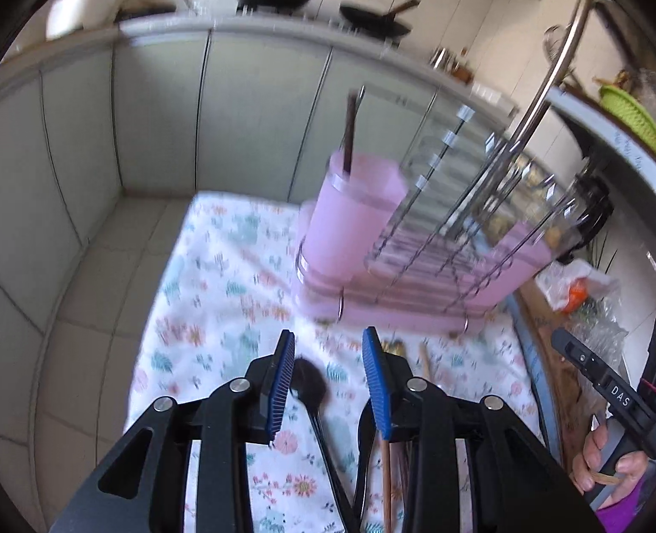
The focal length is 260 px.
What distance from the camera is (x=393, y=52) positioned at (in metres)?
0.603

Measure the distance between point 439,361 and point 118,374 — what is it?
0.779 metres

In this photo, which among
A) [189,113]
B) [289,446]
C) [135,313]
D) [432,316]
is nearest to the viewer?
[289,446]

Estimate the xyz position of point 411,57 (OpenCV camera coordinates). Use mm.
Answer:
(278, -695, 627)

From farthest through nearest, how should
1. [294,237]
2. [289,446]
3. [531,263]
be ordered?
[294,237]
[531,263]
[289,446]

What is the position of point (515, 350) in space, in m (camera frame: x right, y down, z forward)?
(0.300, 0.134, 0.324)

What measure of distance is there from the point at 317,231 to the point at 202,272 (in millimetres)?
145

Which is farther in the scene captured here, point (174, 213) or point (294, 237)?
point (174, 213)

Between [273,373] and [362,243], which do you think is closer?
[273,373]

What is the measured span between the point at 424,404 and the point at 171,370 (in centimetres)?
21.7

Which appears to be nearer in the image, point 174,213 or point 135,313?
point 135,313

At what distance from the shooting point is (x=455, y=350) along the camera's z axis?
1.006ft

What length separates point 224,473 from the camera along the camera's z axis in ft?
0.133

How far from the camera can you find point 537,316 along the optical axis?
1.213ft

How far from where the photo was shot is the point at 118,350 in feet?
1.791

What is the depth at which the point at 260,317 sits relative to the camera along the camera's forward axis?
25.9 centimetres

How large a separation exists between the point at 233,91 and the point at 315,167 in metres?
0.428

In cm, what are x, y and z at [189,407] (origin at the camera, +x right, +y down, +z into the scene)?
(-4.4, 4.5, 6.6)

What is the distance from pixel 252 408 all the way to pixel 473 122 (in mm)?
1130

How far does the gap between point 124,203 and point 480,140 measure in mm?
1554

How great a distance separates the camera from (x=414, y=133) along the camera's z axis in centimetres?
85.5

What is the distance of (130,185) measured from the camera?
2.833 feet

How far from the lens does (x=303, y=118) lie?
79.0cm
